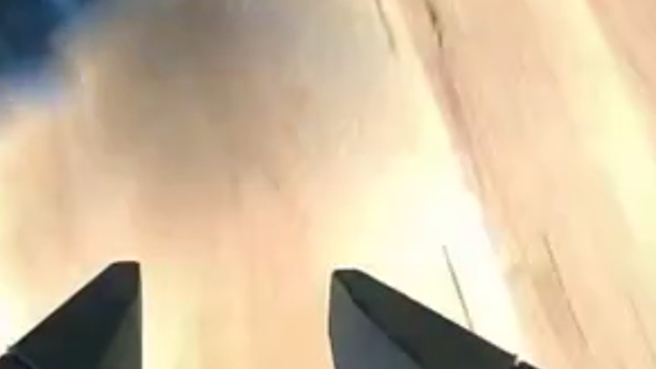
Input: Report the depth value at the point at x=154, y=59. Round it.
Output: 21 cm.
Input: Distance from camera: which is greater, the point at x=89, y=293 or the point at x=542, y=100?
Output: The point at x=542, y=100.
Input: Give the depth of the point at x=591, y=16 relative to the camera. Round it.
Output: 20 cm.
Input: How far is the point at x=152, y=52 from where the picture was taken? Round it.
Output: 21 cm.
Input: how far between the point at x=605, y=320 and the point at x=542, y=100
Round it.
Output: 6 cm.
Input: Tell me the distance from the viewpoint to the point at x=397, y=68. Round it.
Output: 20 cm.
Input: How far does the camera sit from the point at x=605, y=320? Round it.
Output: 19 cm.
